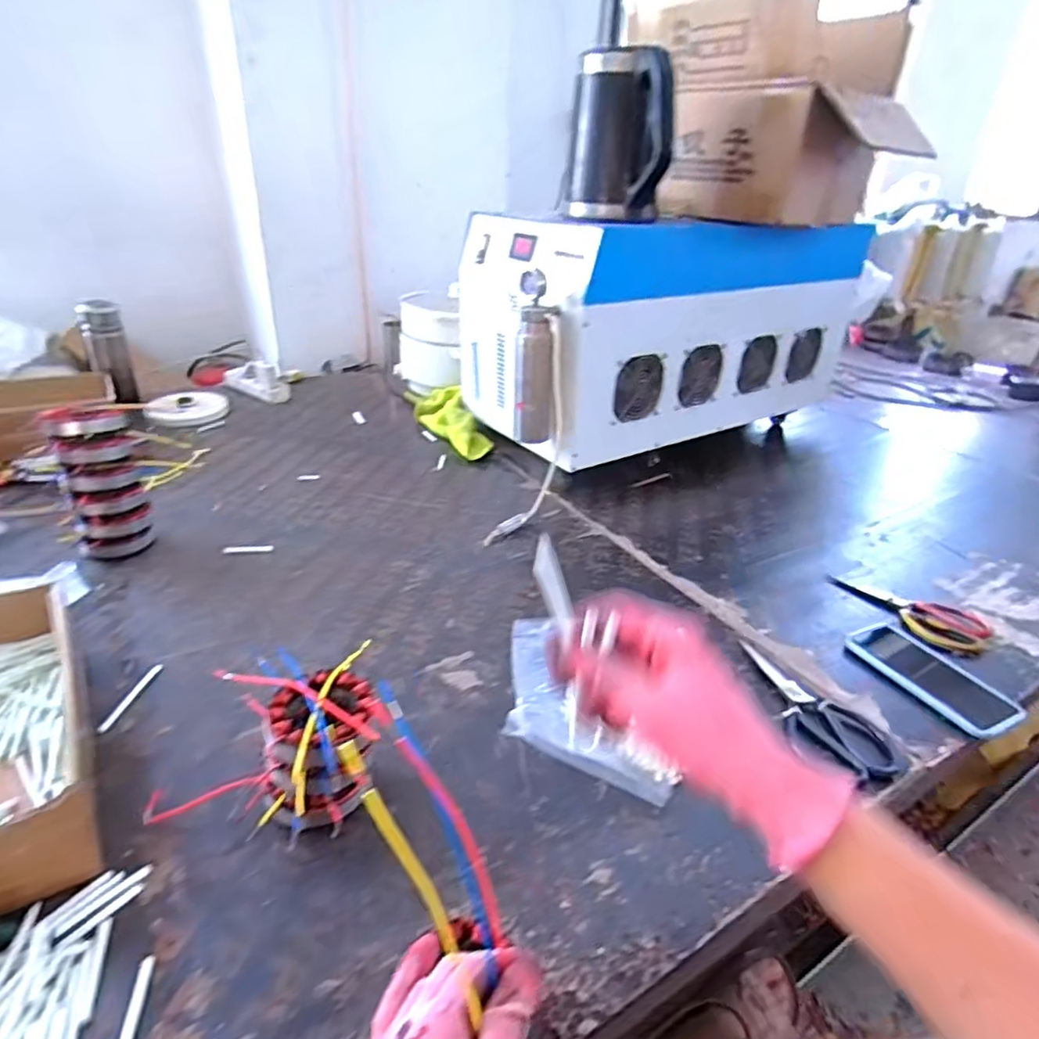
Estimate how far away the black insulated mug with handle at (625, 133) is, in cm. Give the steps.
Edges: (628, 46), (614, 221)
True size parallel to the image plane ≈ 25.9 cm
Apparent size = √((628 − 614)² + (221 − 46)²) = 176 px
Focal length ≈ 620 px
Distance from the camera = focal length × true size / apparent size = 620 × 25.9 / 176 = 91.2 cm
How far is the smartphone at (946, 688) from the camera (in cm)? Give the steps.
Edges: (856, 633), (1009, 729)
True size parallel to the image plane ≈ 20.9 cm
Apparent size = √((1009 − 856)² + (729 − 633)²) = 181 px
Distance from the camera = focal length × true size / apparent size = 620 × 20.9 / 181 = 71.6 cm
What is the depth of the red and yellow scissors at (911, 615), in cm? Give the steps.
Edges: (829, 582), (992, 629)
True size parallel to the image plane ≈ 22.7 cm
Apparent size = √((992 − 829)² + (629 − 582)²) = 170 px
Distance from the camera = focal length × true size / apparent size = 620 × 22.7 / 170 = 82.8 cm
